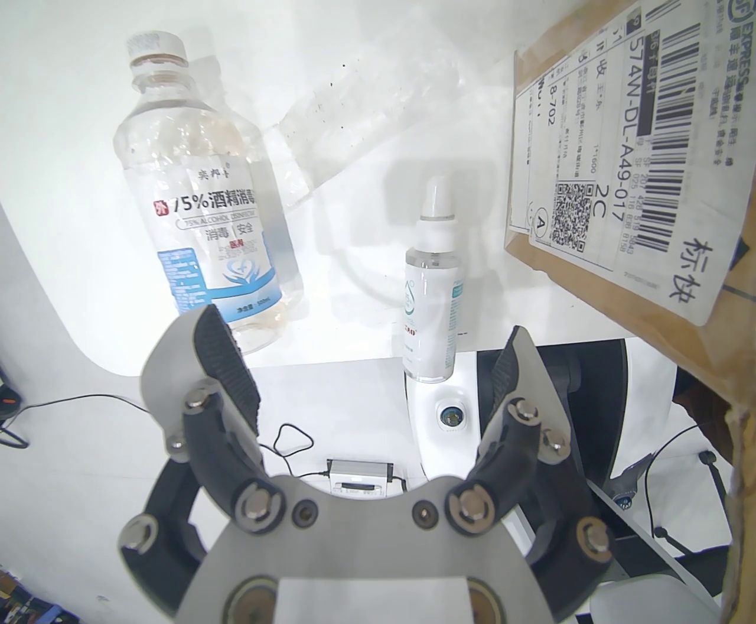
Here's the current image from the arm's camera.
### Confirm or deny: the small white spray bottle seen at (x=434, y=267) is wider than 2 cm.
yes

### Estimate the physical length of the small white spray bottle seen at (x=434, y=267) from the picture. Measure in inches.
5.4 in

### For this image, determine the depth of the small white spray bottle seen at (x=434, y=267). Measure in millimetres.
173 mm

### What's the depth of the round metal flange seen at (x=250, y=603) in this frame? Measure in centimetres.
4.5 cm

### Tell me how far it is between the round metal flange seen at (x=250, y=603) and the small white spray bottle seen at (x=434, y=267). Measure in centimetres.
16.2 cm

